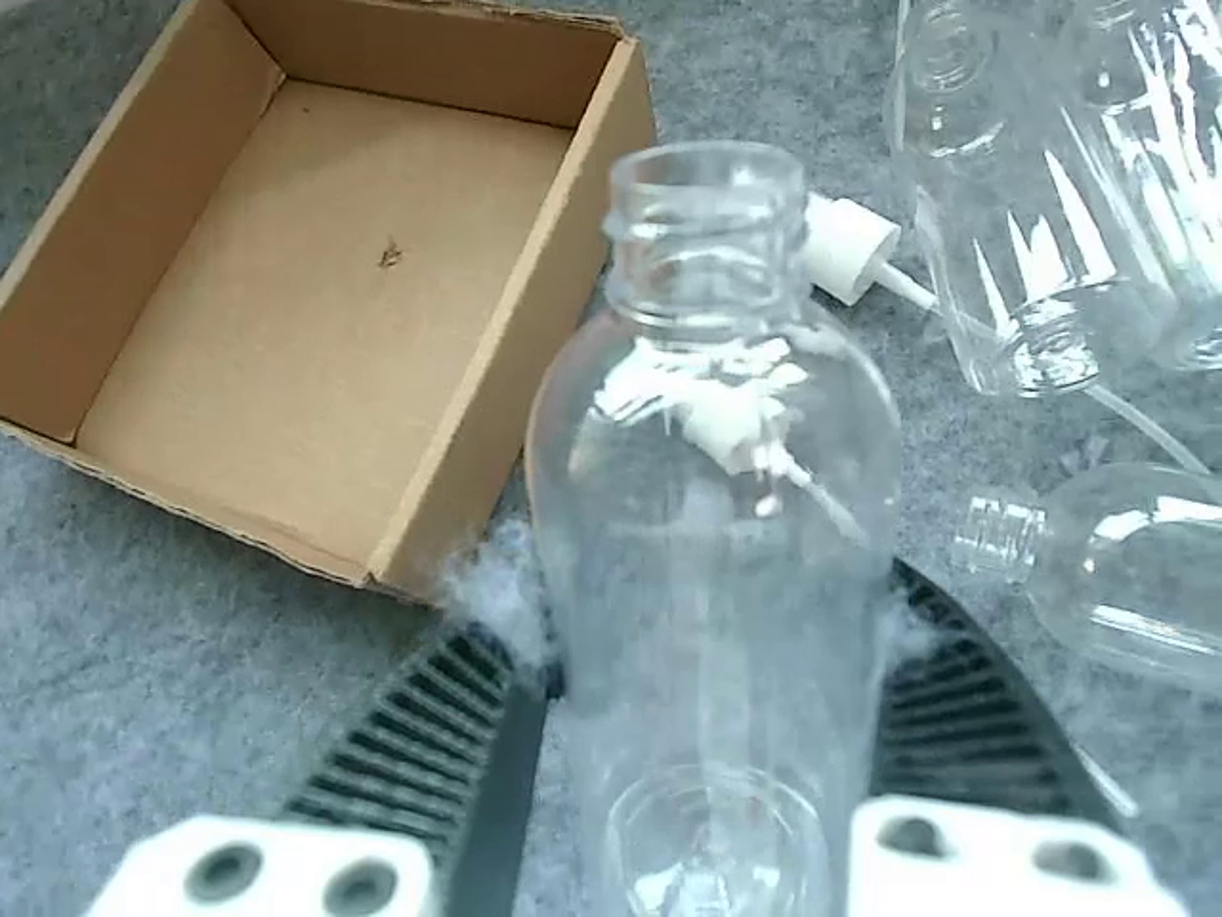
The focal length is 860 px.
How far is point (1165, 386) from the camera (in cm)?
20.1
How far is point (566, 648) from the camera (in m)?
0.121
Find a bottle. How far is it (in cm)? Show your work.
Pixel: (1117, 558)
Endpoints: (1088, 472), (1088, 654)
Apparent size = 654 − 472 = 182 px
True size ≈ 4.1 cm
Distance = focal length × true size / apparent size = 860 × 4.1 / 182 = 19.4 cm
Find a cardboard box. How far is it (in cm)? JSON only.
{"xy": [294, 295], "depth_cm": 26.9}
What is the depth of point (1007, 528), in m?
0.198
